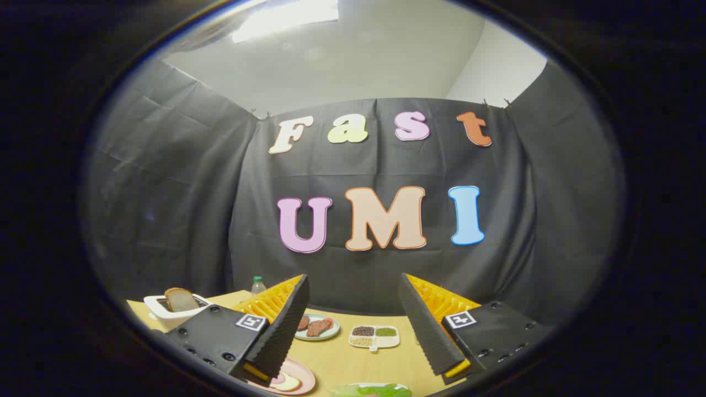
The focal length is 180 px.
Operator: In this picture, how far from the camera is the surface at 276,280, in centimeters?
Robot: That's 79.0 centimeters.
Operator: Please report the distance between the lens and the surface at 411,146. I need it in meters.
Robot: I'd say 0.858 meters.
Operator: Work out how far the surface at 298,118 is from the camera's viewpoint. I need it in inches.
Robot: Around 41.1 inches.
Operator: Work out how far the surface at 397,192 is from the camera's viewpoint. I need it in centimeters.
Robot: Estimated at 81.0 centimeters.
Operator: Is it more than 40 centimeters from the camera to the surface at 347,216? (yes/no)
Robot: Yes
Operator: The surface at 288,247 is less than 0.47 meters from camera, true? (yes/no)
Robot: No
